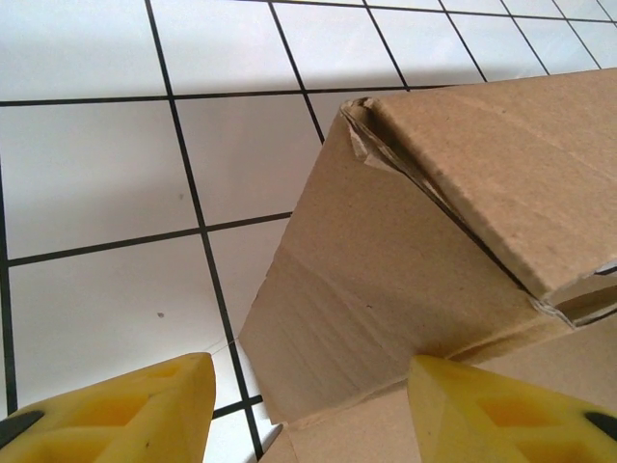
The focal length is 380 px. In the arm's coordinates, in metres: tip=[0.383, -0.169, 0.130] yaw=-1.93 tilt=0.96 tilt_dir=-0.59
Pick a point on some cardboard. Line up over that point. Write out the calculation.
Cardboard: at (450, 233)
Where the gripper would land: (238, 399)
Error right in the picture ≈ 0.013 m
Error up in the picture ≈ 0.020 m
Picture right, in the arm's axes = (cos(yaw), sin(yaw)) = (cos(-1.93), sin(-1.93)) = (-0.352, -0.936)
Picture up, in the arm's axes = (-sin(yaw), cos(yaw)) = (0.936, -0.352)
Move = error right * picture right + error up * picture up = 0.013 * (-0.352, -0.936) + 0.020 * (0.936, -0.352) = (0.014, -0.019) m
Target = tip + move = (0.383, -0.169) + (0.014, -0.019) = (0.397, -0.188) m
Length of the move = sqrt(0.014^2 + (-0.019)^2) = 0.024 m
Lined up to begin with (within 0.02 m)? 0.024 >= 0.02, so no
